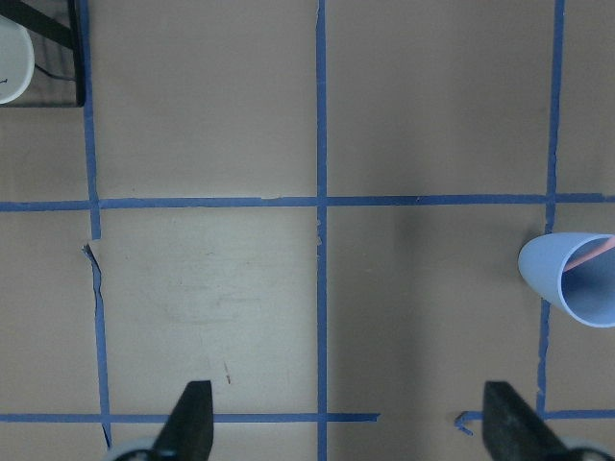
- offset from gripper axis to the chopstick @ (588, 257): 25.8 cm to the right, 0.4 cm up.
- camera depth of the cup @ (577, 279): 46.2 cm.
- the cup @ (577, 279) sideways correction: 26.5 cm to the right.
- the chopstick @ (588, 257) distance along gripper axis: 27.1 cm.
